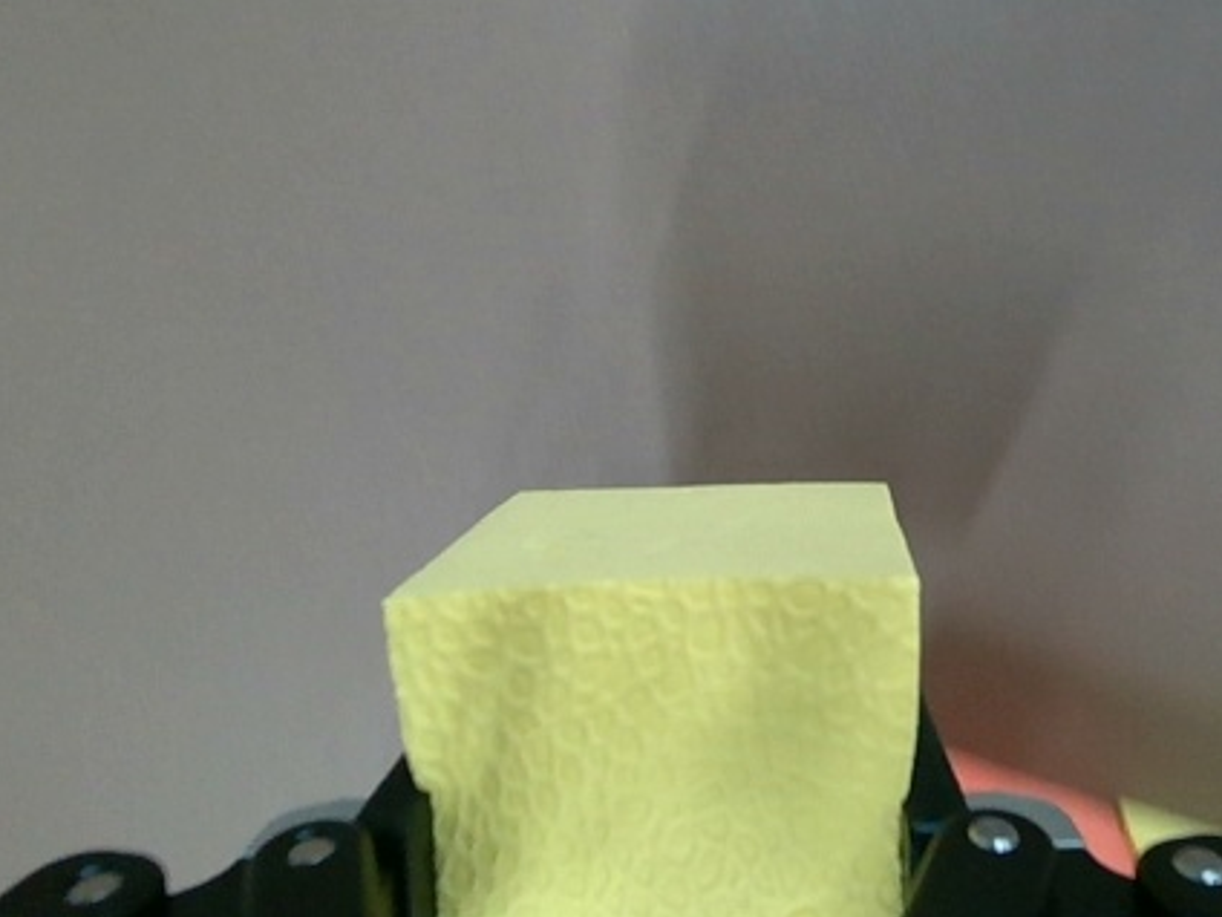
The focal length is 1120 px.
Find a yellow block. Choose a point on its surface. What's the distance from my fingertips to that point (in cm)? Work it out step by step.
Where the fingertips would meet: pixel (682, 731), depth ≈ 16.4 cm
Yellow block: pixel (655, 681), depth ≈ 12.1 cm
Forward = object depth - fingertip depth = 12.1 - 16.4 = -4.3 cm
Right of the fingertips ≈ 0.0 cm
Down from the fingertips ≈ -2.1 cm
Distance = sqrt(forward^2 + right^2 + down^2) = sqrt((-4.3)^2 + 0.0^2 + (-2.1)^2) = 4.8 cm
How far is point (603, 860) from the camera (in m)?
0.12
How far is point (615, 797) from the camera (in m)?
0.12
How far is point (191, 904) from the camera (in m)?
0.11
